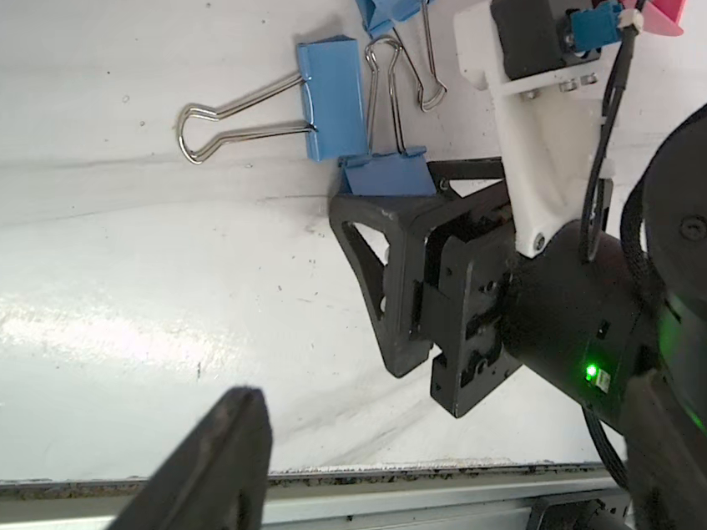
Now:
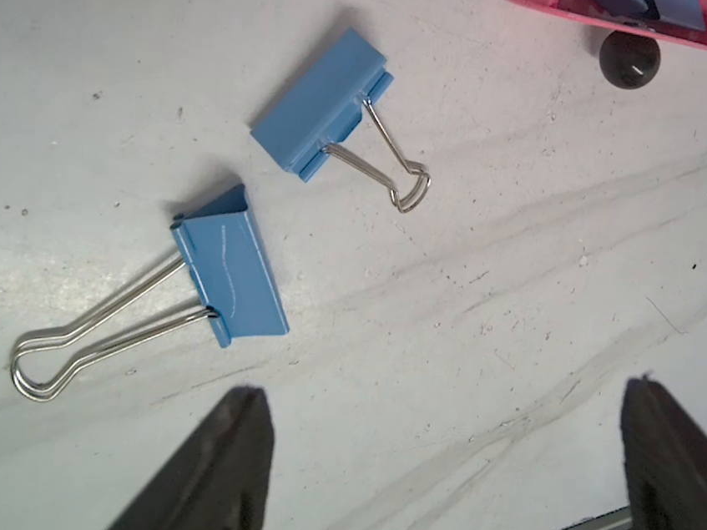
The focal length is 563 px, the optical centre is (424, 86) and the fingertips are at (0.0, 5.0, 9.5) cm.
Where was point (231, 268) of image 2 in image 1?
[334, 92]
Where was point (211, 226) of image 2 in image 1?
[327, 51]
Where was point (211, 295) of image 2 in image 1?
[315, 113]
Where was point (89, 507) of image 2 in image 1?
[203, 277]
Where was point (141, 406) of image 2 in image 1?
[250, 199]
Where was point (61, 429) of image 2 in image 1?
[198, 197]
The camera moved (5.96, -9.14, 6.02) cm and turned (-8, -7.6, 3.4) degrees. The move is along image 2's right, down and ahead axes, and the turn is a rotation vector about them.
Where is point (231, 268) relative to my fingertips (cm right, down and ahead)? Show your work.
Match in image 1: (334, 92)
Lens distortion: small
Without the rotation = (334, 92) rotated by (8, 7.6, -3.4) degrees = (407, 16)
Parallax in y = 16 - 268 = -252 px
Pixels from centre = 16 - 86 = -70 px
Depth = (focal length · move down - pixels from centre · move ahead) / parallax = (563 · (-9.14) - (-70) · 6.02) / (-252) = (-5145.82 - (-421.4)) / (-252) = -4724.42 / (-252) = 18.7 cm
Right of the camera ≈ -6.5 cm
Down from the camera ≈ 5.7 cm
From the fingertips = (right, down, depth) - fingertips = (-6.5, 5.7, 18.7) - (0.0, 5.0, 9.5) = (-6.5, 0.7, 9.2) cm
Between the fingers? no
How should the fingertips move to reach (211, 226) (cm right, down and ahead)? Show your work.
Match in image 1: (327, 51)
Lens distortion: small
Without the rotation = (327, 51) rotated by (8, 7.6, -3.4) degrees = (397, -24)
Parallax in y = -24 - 226 = -250 px
Pixels from centre = -24 - 86 = -110 px
Depth = (focal length · move down - pixels from centre · move ahead) / parallax = (563 · (-9.14) - (-110) · 6.02) / (-250) = (-5145.82 - (-662.2)) / (-250) = -4483.62 / (-250) = 17.9 cm
Right of the camera ≈ -6.8 cm
Down from the camera ≈ 4.2 cm
From the fingertips = (right, down, depth) - fingertips = (-6.8, 4.2, 17.9) - (0.0, 5.0, 9.5) = (-6.8, -0.8, 8.4) cm
Between the fingers? no
